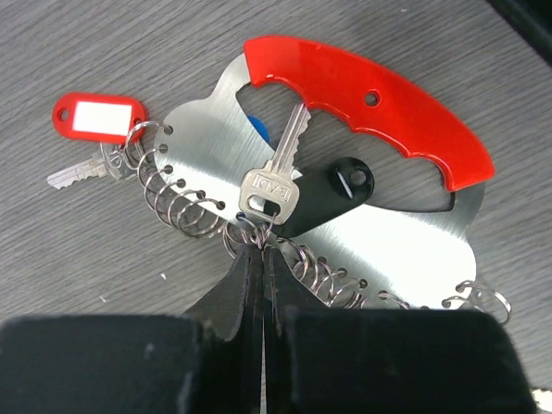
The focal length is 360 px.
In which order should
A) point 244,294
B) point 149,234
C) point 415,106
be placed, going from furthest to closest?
point 149,234
point 415,106
point 244,294

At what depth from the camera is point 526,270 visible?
0.508 ft

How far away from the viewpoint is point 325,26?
157 mm

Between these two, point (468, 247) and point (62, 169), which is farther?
point (62, 169)

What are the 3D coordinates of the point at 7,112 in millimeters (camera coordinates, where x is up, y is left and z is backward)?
(47, 133, -177)

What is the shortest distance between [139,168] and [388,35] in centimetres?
12.5

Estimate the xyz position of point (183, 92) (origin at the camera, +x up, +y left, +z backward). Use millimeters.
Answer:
(52, 42, -166)

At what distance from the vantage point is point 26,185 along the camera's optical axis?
17.8 cm

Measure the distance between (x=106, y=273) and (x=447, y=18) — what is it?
192 mm

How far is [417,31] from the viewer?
6.04 inches

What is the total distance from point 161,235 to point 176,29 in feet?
0.312

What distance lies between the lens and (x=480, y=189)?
0.504 ft

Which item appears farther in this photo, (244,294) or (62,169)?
(62,169)

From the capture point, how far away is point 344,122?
6.26 inches

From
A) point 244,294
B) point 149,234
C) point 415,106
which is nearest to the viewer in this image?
point 244,294

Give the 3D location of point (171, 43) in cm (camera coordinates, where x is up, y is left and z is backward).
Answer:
(7.4, 4.8, -16.5)

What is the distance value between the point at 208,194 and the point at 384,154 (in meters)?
0.079

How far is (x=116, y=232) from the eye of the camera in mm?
174

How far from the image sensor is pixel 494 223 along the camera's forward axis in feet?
0.509

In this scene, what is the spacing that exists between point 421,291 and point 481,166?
0.189 feet

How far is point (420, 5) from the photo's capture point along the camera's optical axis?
0.500 feet
